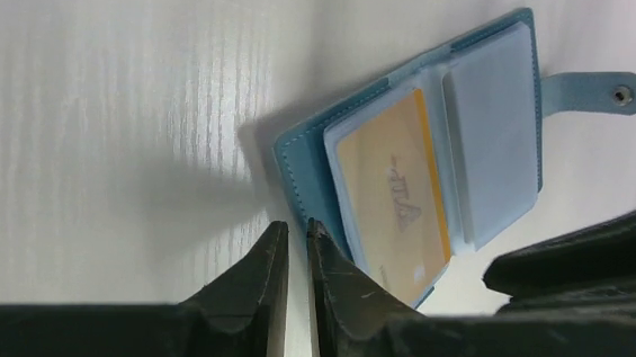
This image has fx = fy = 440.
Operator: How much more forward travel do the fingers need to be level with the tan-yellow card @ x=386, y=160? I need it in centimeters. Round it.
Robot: The approach-axis offset between the TCP and the tan-yellow card @ x=386, y=160 is 3 centimeters.
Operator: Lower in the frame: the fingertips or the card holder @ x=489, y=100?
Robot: In the frame, the fingertips appear lower than the card holder @ x=489, y=100.
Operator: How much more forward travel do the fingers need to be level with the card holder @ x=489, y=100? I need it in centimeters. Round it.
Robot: The approach-axis offset between the TCP and the card holder @ x=489, y=100 is 7 centimeters.
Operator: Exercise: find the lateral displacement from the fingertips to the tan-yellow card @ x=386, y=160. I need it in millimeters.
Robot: The lateral shift required before the jaws line up with the tan-yellow card @ x=386, y=160 is 34 millimeters right.
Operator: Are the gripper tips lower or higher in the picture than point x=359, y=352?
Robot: In the picture, the gripper tips appear higher than point x=359, y=352.
